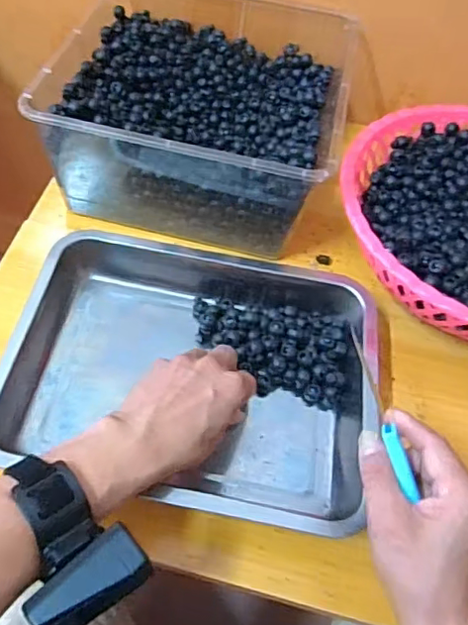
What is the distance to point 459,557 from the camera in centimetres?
35.4

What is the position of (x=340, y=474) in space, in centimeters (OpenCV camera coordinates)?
(8.7, 13.4, 48.9)

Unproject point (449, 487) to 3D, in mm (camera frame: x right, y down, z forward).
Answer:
(131, 107, 367)

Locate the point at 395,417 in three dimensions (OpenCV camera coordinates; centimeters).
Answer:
(11.0, 7.2, 40.9)

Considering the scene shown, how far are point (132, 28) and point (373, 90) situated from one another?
1.029ft

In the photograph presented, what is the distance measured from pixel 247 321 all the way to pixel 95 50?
35.3 centimetres

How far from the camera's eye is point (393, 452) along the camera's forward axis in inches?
15.18

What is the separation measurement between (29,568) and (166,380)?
152 mm

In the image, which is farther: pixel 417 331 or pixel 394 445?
pixel 417 331

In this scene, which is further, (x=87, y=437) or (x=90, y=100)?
(x=90, y=100)

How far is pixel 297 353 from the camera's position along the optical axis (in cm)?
53.5

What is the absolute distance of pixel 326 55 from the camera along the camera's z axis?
68.6cm

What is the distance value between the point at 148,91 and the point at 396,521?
0.521 meters

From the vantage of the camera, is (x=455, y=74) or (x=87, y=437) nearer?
(x=87, y=437)

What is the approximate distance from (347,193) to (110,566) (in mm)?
376

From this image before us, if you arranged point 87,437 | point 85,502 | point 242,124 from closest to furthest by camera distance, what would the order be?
point 85,502 < point 87,437 < point 242,124

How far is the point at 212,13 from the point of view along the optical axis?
682 millimetres

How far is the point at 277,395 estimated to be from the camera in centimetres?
53.2

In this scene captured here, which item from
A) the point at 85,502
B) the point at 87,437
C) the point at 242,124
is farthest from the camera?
the point at 242,124

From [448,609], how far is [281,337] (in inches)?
9.98

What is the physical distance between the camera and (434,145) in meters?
0.624

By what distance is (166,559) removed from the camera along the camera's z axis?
0.446 meters

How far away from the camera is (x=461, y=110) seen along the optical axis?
638mm
